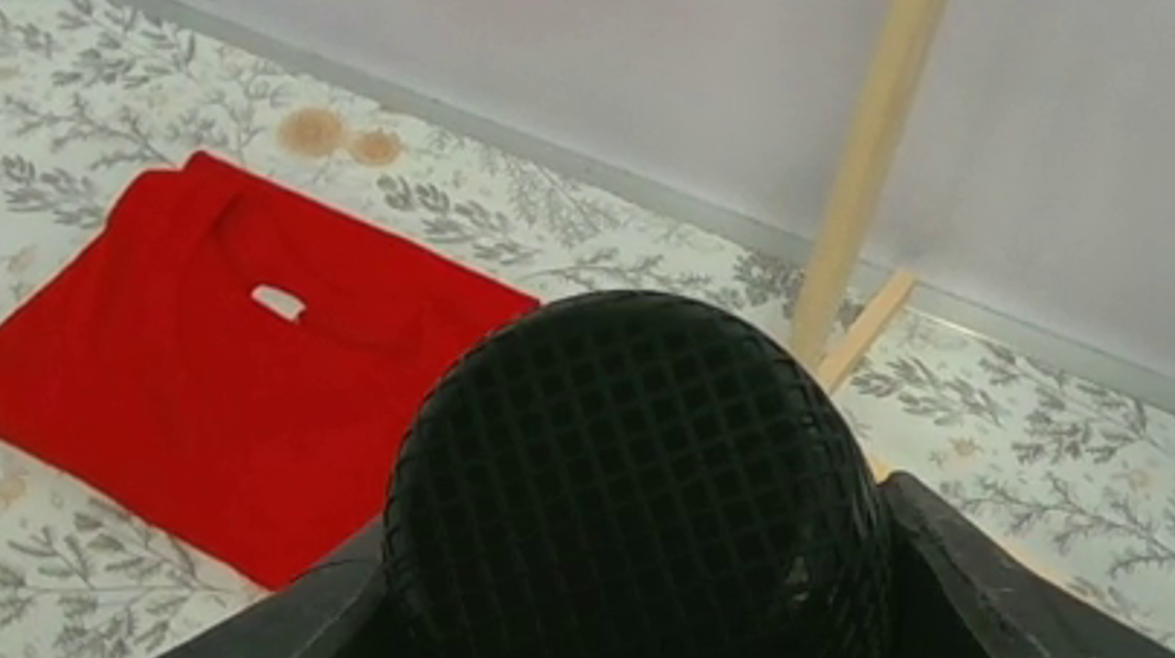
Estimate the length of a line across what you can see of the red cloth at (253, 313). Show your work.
Physical size ≈ 19.5 cm
Opposite edges: (143, 515), (315, 203)
Apparent size = sqrt((315 - 143)^2 + (515 - 203)^2) = 356 px
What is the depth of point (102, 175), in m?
0.724
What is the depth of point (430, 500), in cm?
11.2
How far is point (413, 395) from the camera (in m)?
0.630
